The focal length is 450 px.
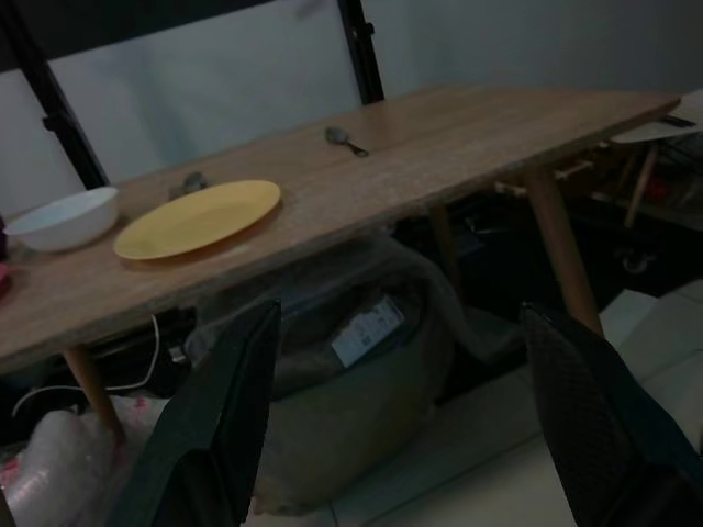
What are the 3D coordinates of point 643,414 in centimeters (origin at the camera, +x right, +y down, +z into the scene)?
(4.6, 2.5, 6.9)

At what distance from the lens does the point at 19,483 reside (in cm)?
87.0

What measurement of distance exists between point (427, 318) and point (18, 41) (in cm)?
124.4

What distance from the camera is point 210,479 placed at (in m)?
0.07

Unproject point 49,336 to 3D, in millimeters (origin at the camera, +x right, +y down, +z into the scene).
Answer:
(-300, 79, 440)

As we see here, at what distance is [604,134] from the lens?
0.59m

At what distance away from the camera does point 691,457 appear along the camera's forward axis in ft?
0.21

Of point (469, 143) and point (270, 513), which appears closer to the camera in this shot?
point (469, 143)

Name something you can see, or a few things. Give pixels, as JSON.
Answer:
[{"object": "yellow plate", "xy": [199, 217]}]

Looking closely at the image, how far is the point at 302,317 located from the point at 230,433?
0.77m

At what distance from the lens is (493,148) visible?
0.60m

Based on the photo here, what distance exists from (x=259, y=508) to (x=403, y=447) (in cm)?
34.4

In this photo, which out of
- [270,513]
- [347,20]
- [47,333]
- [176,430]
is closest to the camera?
[176,430]

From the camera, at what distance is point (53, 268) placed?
591 mm

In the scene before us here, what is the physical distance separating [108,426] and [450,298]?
93.0 centimetres

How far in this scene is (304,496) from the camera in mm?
889

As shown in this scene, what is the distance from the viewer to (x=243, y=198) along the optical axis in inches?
24.23

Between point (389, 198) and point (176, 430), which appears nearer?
point (176, 430)
